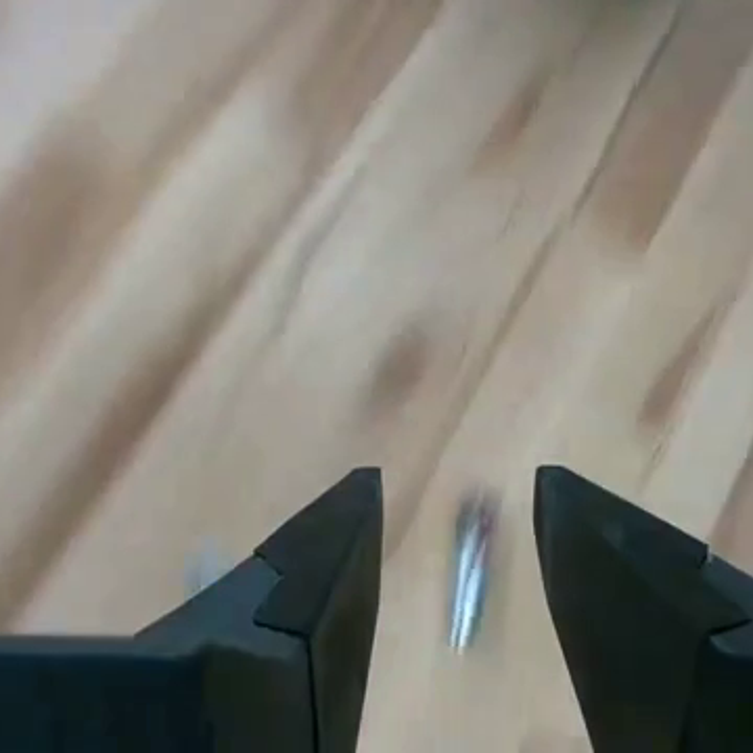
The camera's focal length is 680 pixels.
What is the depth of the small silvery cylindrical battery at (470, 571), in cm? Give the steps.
Real size: about 6.1 cm
Edge pixels: (463, 650), (478, 491)
Size in the image = sqrt((478 - 463)^2 + (650 - 491)^2) = 160 px
Depth = focal length * real size / size in the image = 680 * 6.1 / 160 = 25.9 cm
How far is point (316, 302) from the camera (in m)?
0.258
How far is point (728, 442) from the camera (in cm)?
30.3
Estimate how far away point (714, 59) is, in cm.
32.5
